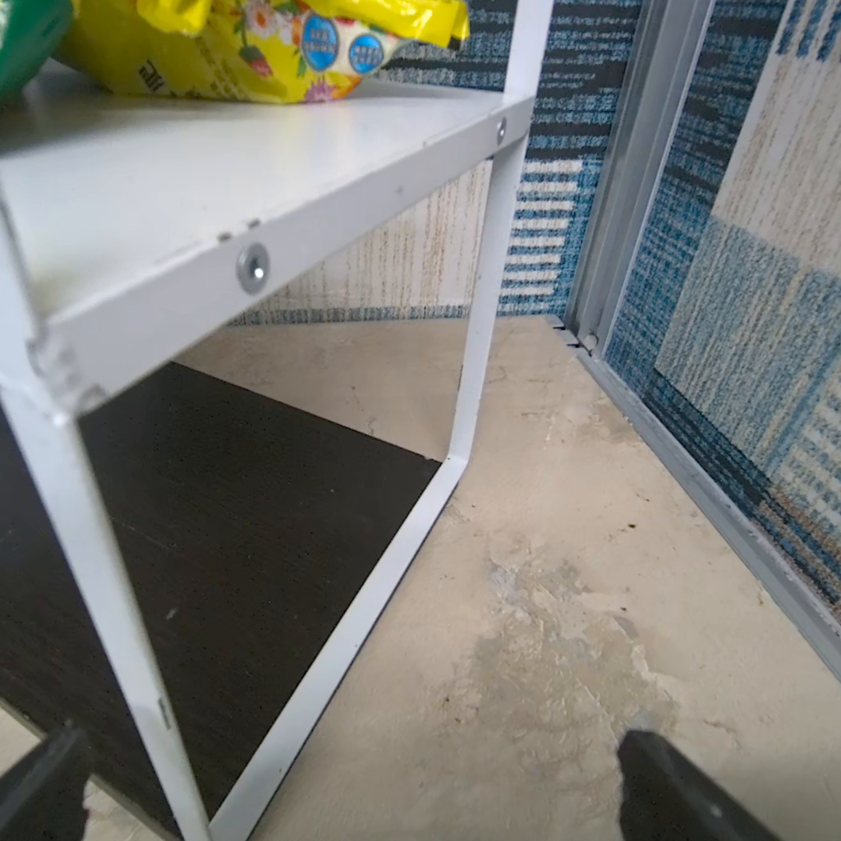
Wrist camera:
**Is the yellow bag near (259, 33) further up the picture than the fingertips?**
yes

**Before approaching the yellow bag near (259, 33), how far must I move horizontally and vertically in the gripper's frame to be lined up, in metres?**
left 0.029; up 0.117

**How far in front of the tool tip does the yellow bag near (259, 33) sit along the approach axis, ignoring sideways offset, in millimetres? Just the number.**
130

